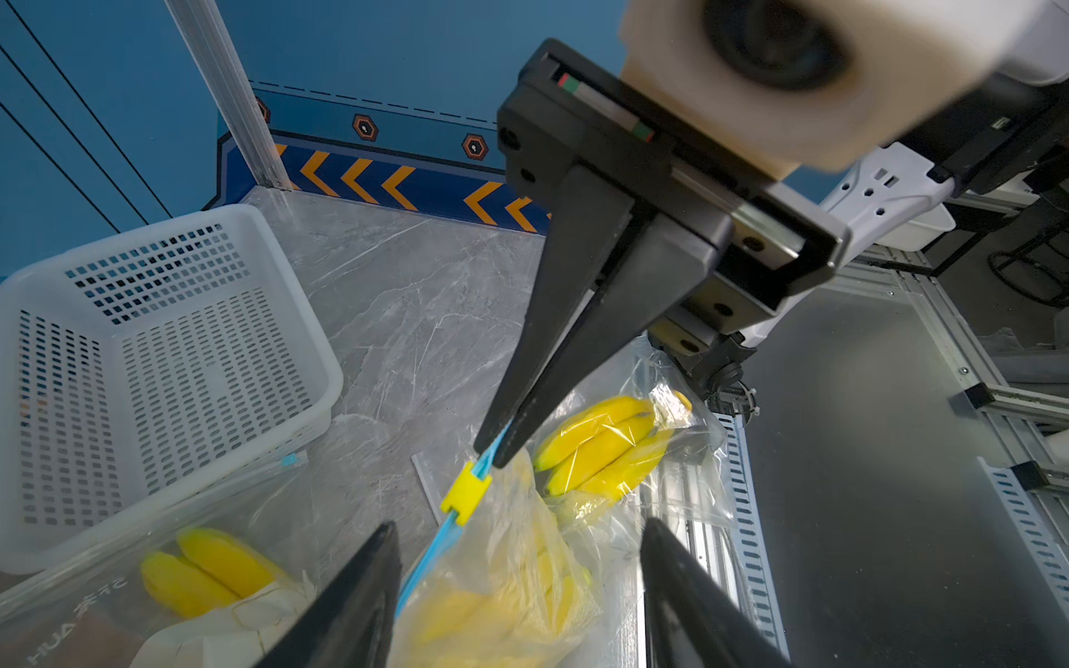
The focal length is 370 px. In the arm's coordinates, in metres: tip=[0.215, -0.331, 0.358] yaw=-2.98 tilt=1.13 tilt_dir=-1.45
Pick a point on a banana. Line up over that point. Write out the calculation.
Banana: pixel (180, 585)
Where the gripper would land: (494, 614)
Error right in the picture: about -0.276 m
Error up in the picture: about 0.017 m
Picture right, in the arm's axes = (cos(yaw), sin(yaw)) = (cos(-2.98), sin(-2.98)) = (-0.987, -0.161)
Picture up, in the arm's axes = (-sin(yaw), cos(yaw)) = (0.161, -0.987)
Move = error right * picture right + error up * picture up = -0.276 * (-0.987, -0.161) + 0.017 * (0.161, -0.987) = (0.275, 0.028) m
Target = tip + move = (0.215, -0.331) + (0.275, 0.028) = (0.490, -0.303) m
Distance to move = sqrt(0.275^2 + 0.028^2) = 0.276 m
Lined up to begin with (within 0.02 m)? 0.276 >= 0.02, so no
